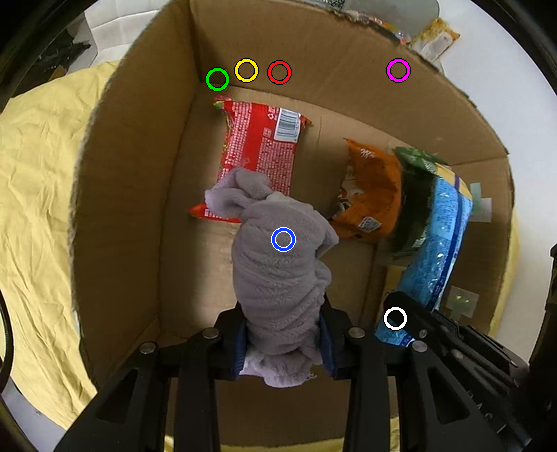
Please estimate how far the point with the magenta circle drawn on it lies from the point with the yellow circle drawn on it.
About 11.4 cm.

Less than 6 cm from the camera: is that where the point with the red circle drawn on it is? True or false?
False.

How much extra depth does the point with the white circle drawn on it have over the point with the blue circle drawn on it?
About 3.5 cm.

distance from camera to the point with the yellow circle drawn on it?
About 12.9 cm.

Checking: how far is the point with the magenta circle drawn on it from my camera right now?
About 9.6 cm.

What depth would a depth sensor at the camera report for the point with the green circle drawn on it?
About 14.0 cm.

